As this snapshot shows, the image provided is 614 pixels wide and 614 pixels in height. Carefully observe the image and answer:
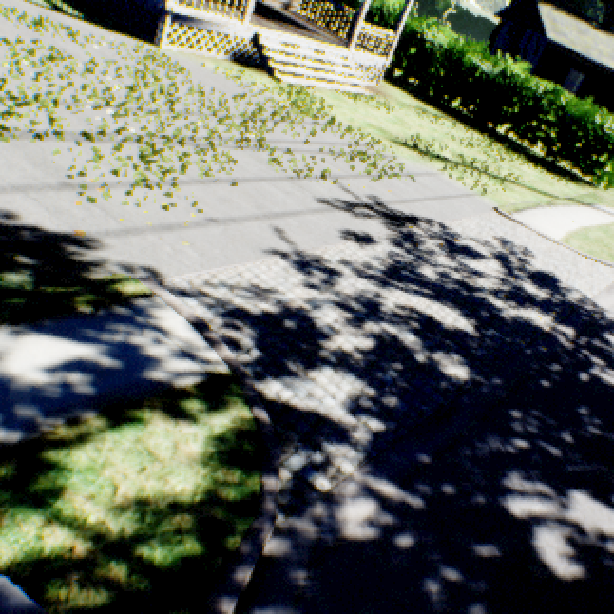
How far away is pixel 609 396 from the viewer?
826 centimetres

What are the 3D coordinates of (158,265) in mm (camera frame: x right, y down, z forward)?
(-1626, -506, 7497)

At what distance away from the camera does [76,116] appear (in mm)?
10413

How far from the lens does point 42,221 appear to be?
7509 mm

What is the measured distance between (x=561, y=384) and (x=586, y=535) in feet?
9.03

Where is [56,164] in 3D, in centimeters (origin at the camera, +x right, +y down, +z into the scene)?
(-321, -192, 879)

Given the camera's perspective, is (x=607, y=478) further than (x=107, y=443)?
Yes

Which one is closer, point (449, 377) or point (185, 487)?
point (185, 487)

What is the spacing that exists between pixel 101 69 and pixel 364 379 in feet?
31.1

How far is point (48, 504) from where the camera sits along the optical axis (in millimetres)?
4451

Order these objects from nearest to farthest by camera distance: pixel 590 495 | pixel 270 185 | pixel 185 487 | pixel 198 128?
pixel 185 487 → pixel 590 495 → pixel 270 185 → pixel 198 128

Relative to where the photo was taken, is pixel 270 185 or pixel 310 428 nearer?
pixel 310 428

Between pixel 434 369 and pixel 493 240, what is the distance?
5918 mm

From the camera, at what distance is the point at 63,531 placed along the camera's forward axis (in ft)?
14.2

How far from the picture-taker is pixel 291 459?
5.49m

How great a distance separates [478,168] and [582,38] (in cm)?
2244

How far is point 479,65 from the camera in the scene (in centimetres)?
2409

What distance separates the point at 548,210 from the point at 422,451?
12247mm

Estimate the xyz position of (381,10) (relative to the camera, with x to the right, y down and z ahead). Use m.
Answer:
(3.43, -13.38, 26.57)

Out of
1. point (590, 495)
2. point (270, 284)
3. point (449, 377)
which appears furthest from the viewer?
point (270, 284)

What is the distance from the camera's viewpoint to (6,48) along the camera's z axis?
1200 cm

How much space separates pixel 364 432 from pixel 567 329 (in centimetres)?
540

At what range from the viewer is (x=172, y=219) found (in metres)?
8.54
